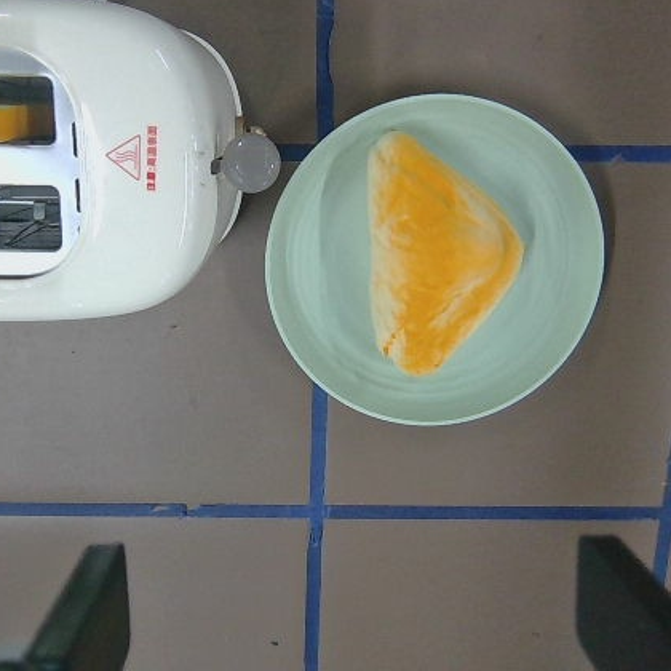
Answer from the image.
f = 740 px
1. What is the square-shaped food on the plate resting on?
The food on the plate is actually triangular, and it rests directly on the plate's surface.
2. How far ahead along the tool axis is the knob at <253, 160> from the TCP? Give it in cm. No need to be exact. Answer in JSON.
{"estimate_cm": 16}
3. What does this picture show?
It shows a white toaster next to a round pale green plate holding a triangular piece of food, on a brownish surface marked with blue lines.
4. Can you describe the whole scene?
A top-down view shows a brownish surface divided into a grid by blue lines, with a white toaster at the upper left and a pale green plate to its right. A triangular, golden-orange piece of food lies on the plate, and something yellow is visible in one of the toaster's slots. Dark gripper fingers poke in at the bottom left and bottom right.
